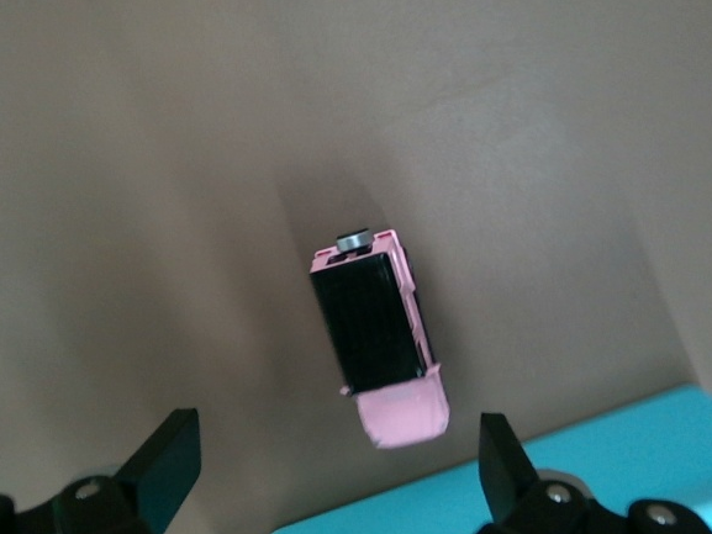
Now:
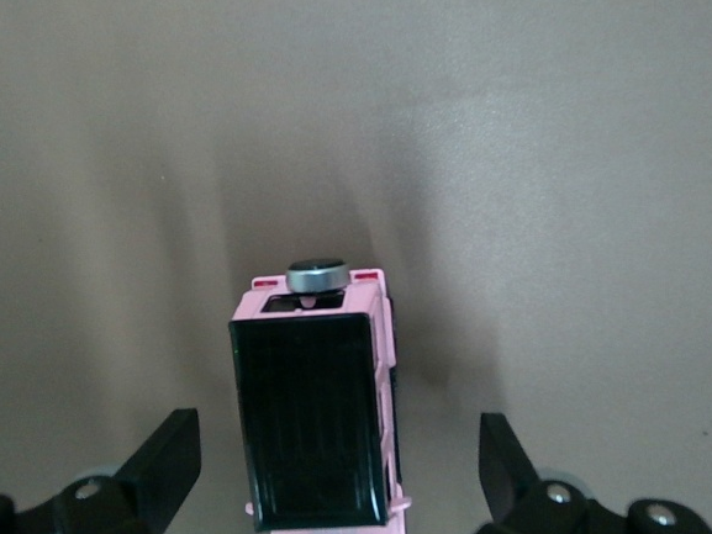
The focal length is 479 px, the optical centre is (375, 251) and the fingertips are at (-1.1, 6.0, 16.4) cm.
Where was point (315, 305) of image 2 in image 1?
[356, 255]
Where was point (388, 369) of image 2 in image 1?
[410, 290]
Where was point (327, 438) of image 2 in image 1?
[379, 326]
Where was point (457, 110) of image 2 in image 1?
[421, 118]
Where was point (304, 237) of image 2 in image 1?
[341, 220]
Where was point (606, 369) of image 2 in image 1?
[556, 264]
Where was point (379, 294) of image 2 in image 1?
[393, 242]
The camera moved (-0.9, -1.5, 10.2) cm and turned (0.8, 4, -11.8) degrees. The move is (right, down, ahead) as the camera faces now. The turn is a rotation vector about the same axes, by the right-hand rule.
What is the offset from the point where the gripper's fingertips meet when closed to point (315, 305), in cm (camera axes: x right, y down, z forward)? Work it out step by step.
Same point in image 1: (356, 255)
Lens distortion: small
Without the rotation = (356, 255) rotated by (-0.8, -4, 11.8) degrees = (321, 254)
Shift in y = 254 − 305 = -51 px
Pixels from centre = 254 − 251 = 3 px
Depth = (focal length × move down − pixels from centre × move ahead) / shift = (479 × (-1.5) − 3 × 10.2) / (-51) = (-718.5 − 30.6) / (-51) = -749.1 / (-51) = 14.7 cm
Right of the camera = (x − centre x) × depth / focal length = (315 − 375) × 14.7 / 479 = -1.8 cm
Down from the camera = (y − centre y) × depth / focal length = (305 − 251) × 14.7 / 479 = 1.7 cm
From the fingertips = (right, down, depth) − fingertips = (-1.8, 1.7, 14.7) − (-1.1, 6.0, 16.4) = (-0.7, -4.3, -1.7) cm
Between the fingers? no
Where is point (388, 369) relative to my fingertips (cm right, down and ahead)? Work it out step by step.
Same point in image 1: (410, 290)
Lens distortion: small
Without the rotation = (410, 290) rotated by (-0.8, -4, 11.8) degrees = (367, 300)
Shift in y = 300 − 369 = -69 px
Pixels from centre = 300 − 251 = 49 px
Depth = (focal length × move down − pixels from centre × move ahead) / shift = (479 × (-1.5) − 49 × 10.2) / (-69) = (-718.5 − 499.8) / (-69) = -1218.3 / (-69) = 17.7 cm
Right of the camera = (x − centre x) × depth / focal length = (388 − 375) × 17.7 / 479 = 0.5 cm
Down from the camera = (y − centre y) × depth / focal length = (369 − 251) × 17.7 / 479 = 4.4 cm
From the fingertips = (right, down, depth) − fingertips = (0.5, 4.4, 17.7) − (-1.1, 6.0, 16.4) = (1.6, -1.6, 1.3) cm
Between the fingers? maybe
